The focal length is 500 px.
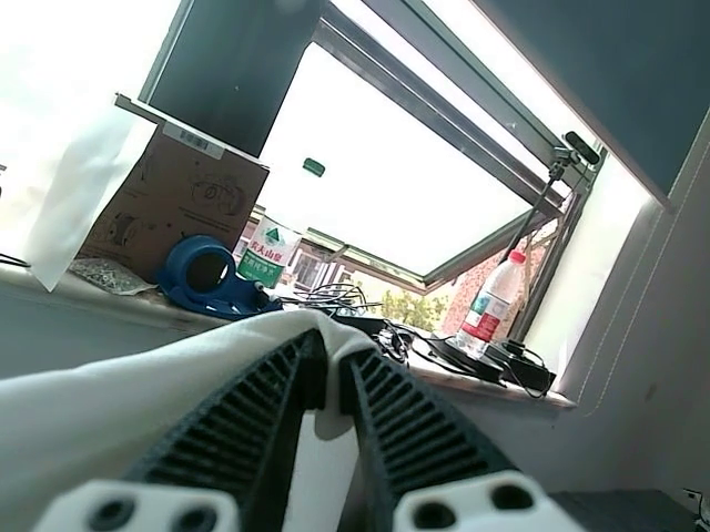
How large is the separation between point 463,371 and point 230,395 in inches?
39.41

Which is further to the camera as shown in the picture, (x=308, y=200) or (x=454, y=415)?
(x=308, y=200)

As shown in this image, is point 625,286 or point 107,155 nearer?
point 107,155

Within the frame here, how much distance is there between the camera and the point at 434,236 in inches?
50.01

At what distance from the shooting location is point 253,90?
717 millimetres

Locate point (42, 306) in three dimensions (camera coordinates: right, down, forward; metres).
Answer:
(-0.318, 0.049, 0.521)

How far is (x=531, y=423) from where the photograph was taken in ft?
4.172

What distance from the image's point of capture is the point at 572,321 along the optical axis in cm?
137.0

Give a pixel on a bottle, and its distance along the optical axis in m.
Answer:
(488, 311), 1.172 m

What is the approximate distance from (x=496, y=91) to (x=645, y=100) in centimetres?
39.5

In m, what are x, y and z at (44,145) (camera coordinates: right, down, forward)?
(-0.378, -0.140, 0.624)

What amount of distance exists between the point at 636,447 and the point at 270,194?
1.553 m

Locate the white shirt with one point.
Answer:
[123, 400]

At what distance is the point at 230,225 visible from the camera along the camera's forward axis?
668mm

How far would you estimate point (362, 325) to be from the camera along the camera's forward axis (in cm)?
91.4

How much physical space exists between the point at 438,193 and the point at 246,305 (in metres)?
0.662

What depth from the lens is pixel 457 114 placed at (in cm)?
108.3

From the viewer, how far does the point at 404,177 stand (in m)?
1.147

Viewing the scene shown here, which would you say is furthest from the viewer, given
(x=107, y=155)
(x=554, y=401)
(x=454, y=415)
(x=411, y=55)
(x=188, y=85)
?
(x=554, y=401)

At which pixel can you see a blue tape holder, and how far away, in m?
(205, 278), 0.656 m
